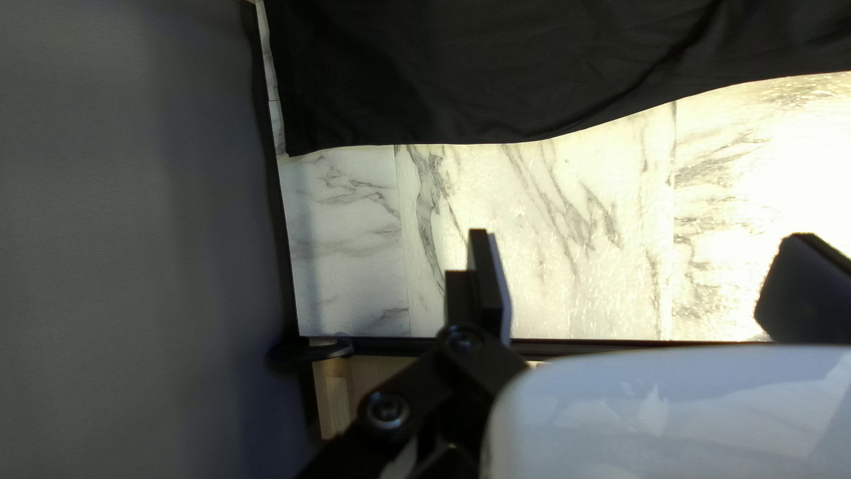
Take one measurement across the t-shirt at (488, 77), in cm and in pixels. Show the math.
True span ≈ 53.9 cm
Endpoints: (278, 77), (779, 77)
Span in pixels = 779 - 278 = 501 px
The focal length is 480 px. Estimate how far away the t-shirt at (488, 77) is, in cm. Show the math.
Distance = focal length * true span / span in pixels = 480 * 53.9 / 501 = 51.6 cm
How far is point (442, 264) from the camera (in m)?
0.586
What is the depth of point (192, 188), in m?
0.504
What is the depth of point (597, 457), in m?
0.063
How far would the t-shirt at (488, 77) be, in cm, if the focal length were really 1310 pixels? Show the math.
Distance = focal length * true span / span in pixels = 1310 * 53.9 / 501 = 140.9 cm
